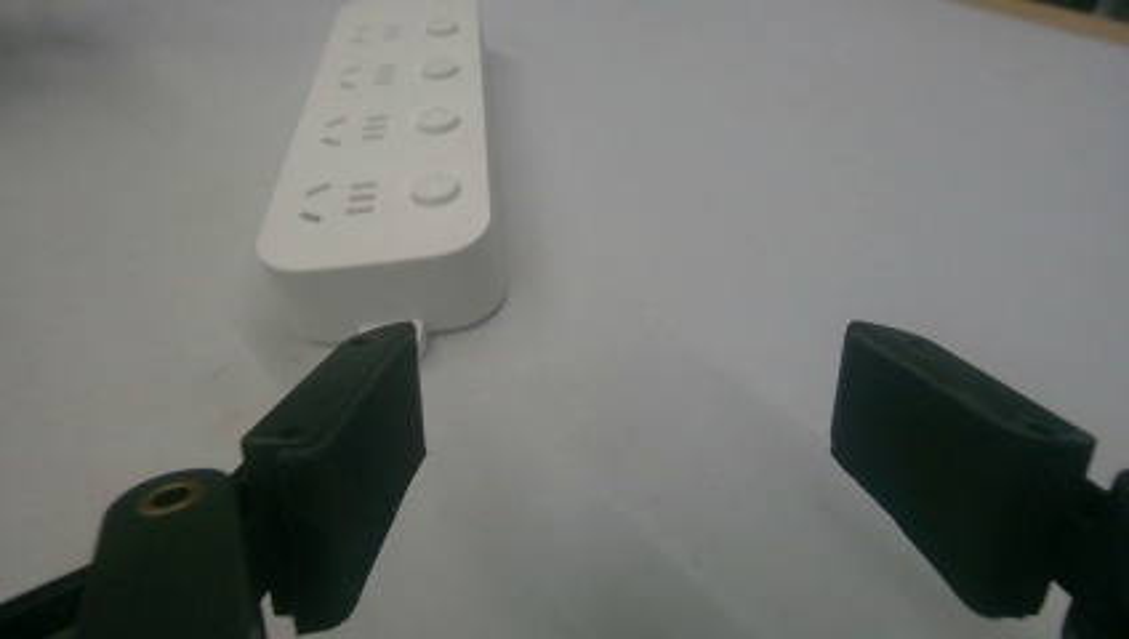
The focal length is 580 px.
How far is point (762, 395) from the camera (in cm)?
16.3
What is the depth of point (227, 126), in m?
0.27
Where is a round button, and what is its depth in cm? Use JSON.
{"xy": [438, 187], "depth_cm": 17.5}
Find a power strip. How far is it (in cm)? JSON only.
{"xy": [379, 248], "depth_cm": 15.9}
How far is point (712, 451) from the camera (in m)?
0.15
